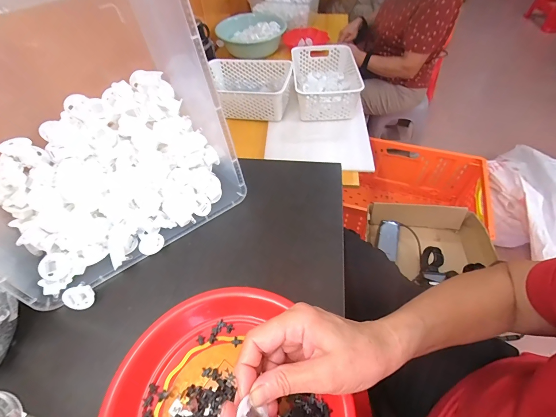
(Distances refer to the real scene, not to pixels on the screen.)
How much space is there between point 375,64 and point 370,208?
663mm

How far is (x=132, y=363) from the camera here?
0.30m

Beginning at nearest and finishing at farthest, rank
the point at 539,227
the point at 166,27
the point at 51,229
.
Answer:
1. the point at 166,27
2. the point at 51,229
3. the point at 539,227

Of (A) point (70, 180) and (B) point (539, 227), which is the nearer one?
(A) point (70, 180)

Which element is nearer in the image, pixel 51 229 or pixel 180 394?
pixel 180 394

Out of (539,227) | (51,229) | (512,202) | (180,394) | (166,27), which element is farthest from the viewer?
(512,202)

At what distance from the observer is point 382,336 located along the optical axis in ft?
0.77

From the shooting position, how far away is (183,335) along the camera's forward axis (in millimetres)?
325

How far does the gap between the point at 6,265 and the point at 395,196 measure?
1398 millimetres

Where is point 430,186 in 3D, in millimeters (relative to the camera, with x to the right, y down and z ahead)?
(682, -100, 1286)

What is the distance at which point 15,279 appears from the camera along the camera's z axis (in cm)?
32.5

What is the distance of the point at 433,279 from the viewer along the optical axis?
724 millimetres

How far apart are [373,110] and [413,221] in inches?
25.53

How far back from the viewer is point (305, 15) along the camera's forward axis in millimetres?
1356

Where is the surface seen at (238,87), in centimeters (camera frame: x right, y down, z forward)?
(-14.5, -44.3, 105.2)

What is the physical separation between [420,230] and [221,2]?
158.2 cm

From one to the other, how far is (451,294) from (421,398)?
0.941 ft

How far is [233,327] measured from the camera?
0.33 metres

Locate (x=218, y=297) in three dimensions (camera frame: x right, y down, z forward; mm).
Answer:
(-70, 104, 336)

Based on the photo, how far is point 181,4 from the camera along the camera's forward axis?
0.899ft

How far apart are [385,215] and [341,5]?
5.980ft

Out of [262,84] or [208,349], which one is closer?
[208,349]

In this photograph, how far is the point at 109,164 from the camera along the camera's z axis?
400mm
